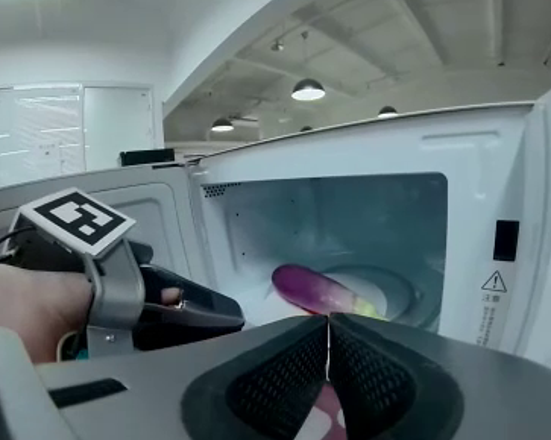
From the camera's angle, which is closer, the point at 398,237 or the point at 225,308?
the point at 225,308

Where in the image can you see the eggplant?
(319,290)

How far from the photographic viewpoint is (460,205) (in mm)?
95

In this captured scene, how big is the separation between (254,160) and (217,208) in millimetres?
137

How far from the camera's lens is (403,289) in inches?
11.42

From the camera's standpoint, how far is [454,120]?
0.087 metres

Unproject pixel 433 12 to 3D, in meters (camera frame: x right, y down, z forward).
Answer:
(2.357, -3.402, 2.256)

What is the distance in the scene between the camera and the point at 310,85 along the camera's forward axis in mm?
3057

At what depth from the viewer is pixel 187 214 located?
1.007 ft

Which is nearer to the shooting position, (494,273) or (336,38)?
(494,273)

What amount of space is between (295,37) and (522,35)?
4258 millimetres

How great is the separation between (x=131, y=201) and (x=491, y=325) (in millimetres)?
357

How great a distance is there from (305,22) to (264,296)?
3.986m

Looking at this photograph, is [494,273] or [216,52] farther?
[216,52]

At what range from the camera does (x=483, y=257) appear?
9.1 centimetres

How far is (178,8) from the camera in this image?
7.923ft

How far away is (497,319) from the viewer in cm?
8.8

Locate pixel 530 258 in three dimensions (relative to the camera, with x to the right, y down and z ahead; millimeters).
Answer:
(112, 21, 63)
